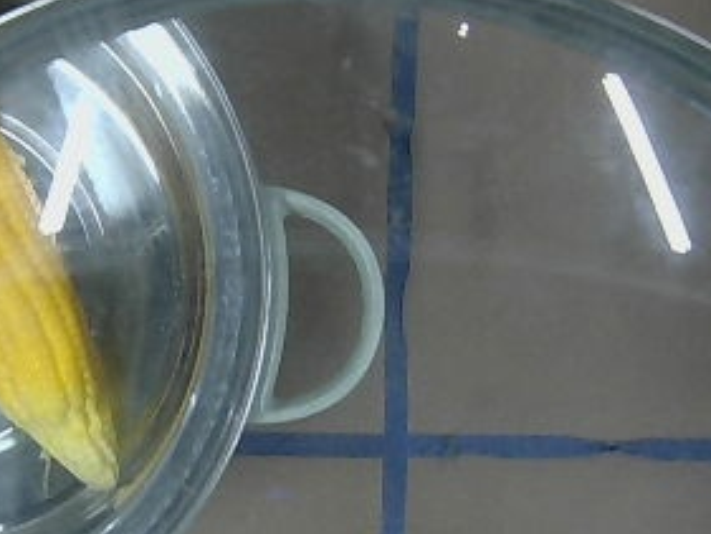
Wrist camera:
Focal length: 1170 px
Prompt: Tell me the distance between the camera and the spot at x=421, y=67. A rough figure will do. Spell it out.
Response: Forty-four centimetres.

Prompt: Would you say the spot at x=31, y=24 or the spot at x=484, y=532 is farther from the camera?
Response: The spot at x=484, y=532.

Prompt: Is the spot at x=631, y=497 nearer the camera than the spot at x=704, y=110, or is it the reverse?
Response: The spot at x=704, y=110.

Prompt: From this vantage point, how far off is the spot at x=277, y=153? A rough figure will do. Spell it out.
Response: Forty-six centimetres.

